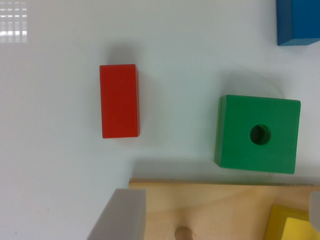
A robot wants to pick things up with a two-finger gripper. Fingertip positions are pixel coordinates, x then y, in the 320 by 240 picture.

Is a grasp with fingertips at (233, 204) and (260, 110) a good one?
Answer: No

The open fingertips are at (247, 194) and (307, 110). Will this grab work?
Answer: No

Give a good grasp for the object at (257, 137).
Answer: [[204, 128], [299, 136]]

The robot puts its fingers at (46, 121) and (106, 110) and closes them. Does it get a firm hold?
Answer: No

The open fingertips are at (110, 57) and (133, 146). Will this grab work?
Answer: Yes

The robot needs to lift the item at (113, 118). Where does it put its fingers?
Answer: [[92, 102], [151, 101]]

